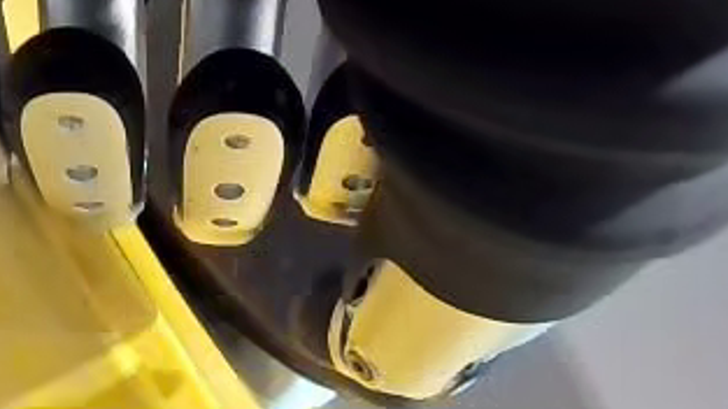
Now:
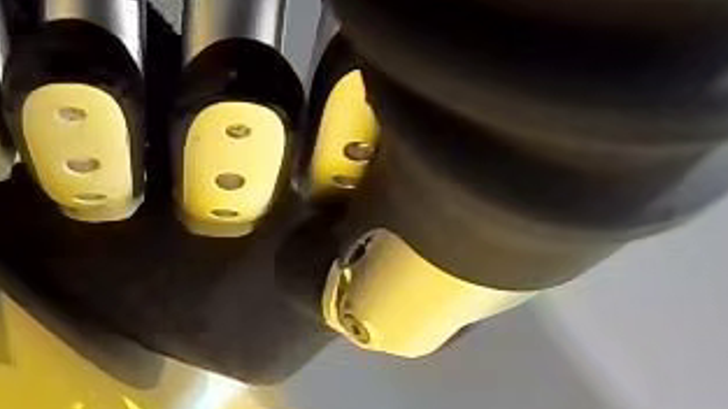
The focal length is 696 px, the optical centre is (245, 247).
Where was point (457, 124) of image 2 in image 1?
on the gripper
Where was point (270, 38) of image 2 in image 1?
on the gripper
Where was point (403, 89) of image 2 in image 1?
on the gripper
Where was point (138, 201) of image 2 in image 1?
on the gripper
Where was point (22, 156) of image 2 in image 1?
on the gripper
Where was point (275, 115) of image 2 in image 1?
moved
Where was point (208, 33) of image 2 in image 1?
on the gripper
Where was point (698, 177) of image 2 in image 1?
on the gripper
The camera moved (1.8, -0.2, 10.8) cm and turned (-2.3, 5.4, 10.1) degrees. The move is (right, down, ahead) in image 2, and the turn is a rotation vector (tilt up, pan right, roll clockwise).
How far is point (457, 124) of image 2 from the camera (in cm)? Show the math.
Match in image 1: it moves with the camera, so can't triangulate
Depth by eye: about 7.2 cm
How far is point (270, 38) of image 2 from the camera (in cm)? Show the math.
Match in image 1: it moves with the camera, so can't triangulate
Depth by eye: about 10.8 cm
